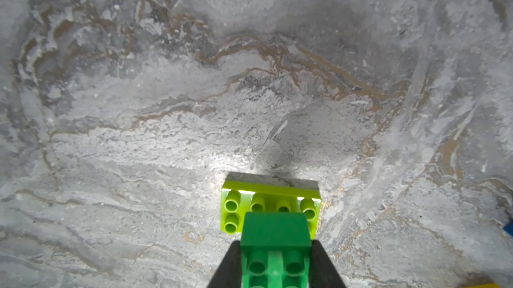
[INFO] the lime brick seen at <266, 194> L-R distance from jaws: Left 0.8 centimeters.
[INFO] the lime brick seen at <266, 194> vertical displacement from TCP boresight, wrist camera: Up 0.3 centimeters.
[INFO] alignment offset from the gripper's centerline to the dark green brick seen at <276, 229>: Left 0.1 centimeters, then up 1.3 centimeters.
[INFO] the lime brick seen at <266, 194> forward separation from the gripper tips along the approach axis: 3.5 centimeters.
